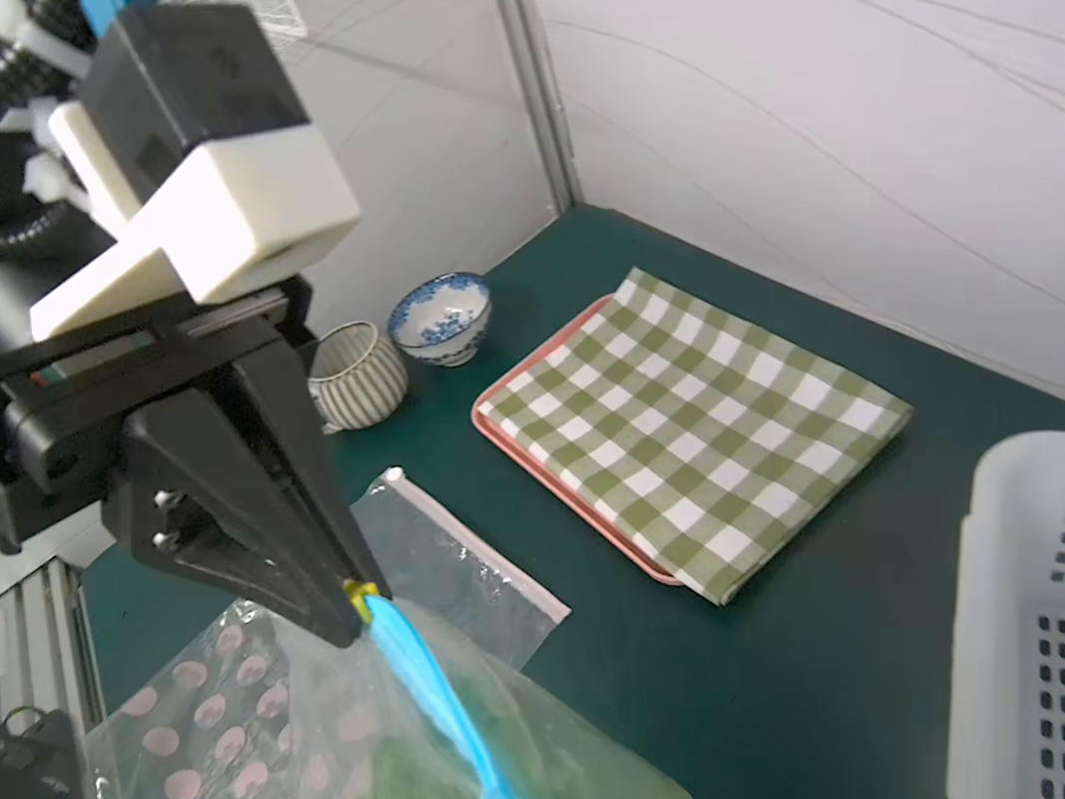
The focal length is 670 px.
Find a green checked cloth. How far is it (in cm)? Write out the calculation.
Pixel: (690, 431)
Opposite edges: (594, 526), (762, 329)
Apparent size = sqrt((762 - 594)^2 + (526 - 329)^2) = 259 px
Actual size: about 23.7 cm
Distance from the camera = focal length * actual size / apparent size = 670 * 23.7 / 259 = 61.3 cm
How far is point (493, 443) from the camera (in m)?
0.652
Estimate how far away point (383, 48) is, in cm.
70.4
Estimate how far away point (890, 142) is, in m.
0.510
